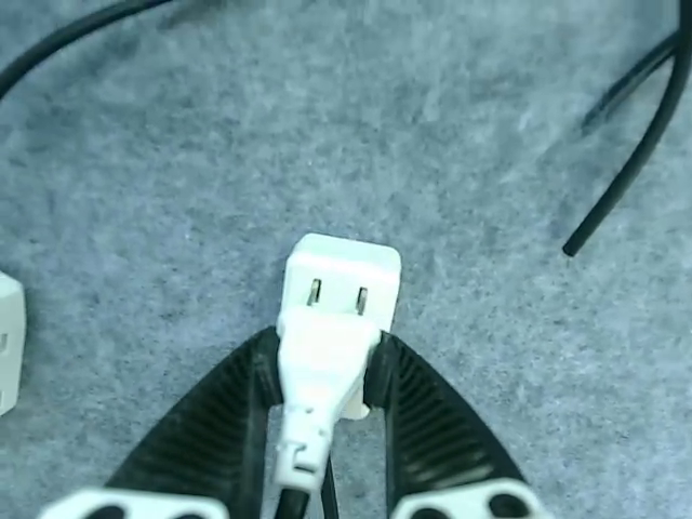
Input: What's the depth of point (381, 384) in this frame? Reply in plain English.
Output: Roughly 11.6 centimeters from the viewpoint.
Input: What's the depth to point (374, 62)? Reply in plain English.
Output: 12.0 centimeters, roughly.
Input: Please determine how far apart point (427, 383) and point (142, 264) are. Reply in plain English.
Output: Around 9.0 centimeters.
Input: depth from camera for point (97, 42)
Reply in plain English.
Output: Maybe 12.0 centimeters.
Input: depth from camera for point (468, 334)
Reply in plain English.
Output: The depth is 15.0 centimeters.
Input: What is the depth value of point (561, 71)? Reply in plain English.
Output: The depth is 11.9 centimeters.
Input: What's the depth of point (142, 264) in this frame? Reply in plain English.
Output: It's 14.3 centimeters away.
